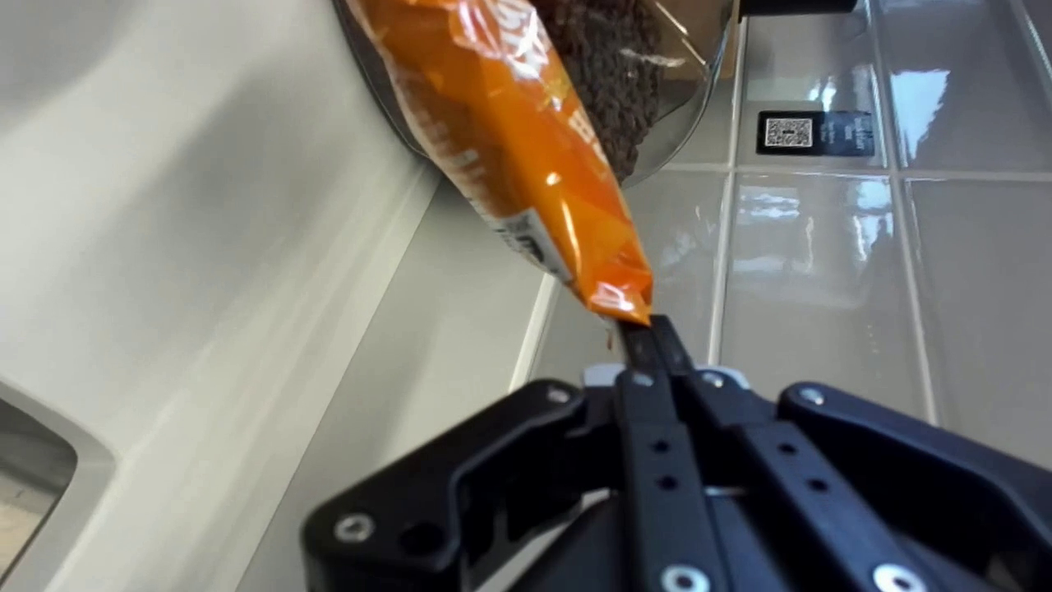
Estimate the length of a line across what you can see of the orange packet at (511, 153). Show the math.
Real size ≈ 3.6 cm
Endpoints: (455, 183), (586, 115)
Size in pixels = sqrt((586 - 455)^2 + (183 - 115)^2) = 148 px
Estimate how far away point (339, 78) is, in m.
0.33
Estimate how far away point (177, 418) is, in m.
0.25
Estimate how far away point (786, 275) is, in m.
0.37
